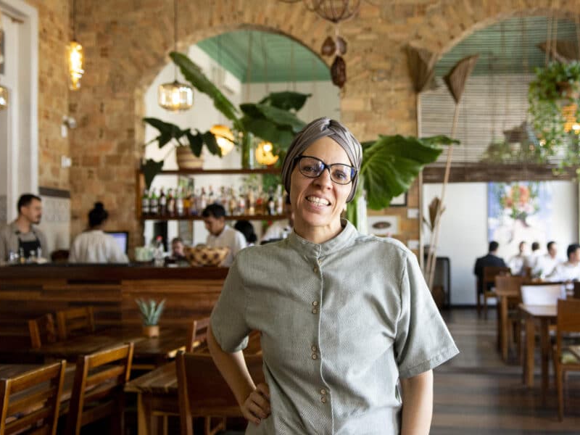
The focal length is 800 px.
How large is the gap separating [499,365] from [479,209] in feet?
27.6

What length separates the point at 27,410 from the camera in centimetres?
305

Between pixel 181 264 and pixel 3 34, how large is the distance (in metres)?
3.66

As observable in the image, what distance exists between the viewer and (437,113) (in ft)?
34.7

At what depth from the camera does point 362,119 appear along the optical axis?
30.8 ft

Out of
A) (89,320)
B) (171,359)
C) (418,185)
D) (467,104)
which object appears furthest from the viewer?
(467,104)

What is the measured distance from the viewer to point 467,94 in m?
11.3

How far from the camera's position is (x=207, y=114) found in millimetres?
14033

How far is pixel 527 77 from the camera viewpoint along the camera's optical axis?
1200 cm

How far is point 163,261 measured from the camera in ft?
22.0

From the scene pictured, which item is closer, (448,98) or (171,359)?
(171,359)

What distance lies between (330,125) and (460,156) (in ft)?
31.6

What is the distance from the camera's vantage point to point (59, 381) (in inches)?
124

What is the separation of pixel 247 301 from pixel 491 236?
48.8 feet

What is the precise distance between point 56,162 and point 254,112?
3952 millimetres

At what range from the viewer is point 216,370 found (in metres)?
2.91

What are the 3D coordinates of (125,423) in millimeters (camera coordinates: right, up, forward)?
(-996, -1252, 4872)

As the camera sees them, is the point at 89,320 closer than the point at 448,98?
Yes

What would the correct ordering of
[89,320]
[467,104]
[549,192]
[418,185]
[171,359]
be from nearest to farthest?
1. [171,359]
2. [89,320]
3. [418,185]
4. [467,104]
5. [549,192]

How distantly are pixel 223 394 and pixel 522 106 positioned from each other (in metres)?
9.50

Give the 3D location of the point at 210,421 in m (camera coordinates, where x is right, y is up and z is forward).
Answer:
(-0.48, -1.24, 4.85)

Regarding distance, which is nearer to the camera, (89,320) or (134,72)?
(89,320)

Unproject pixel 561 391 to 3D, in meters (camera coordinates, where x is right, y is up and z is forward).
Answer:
(1.90, -1.22, 5.52)
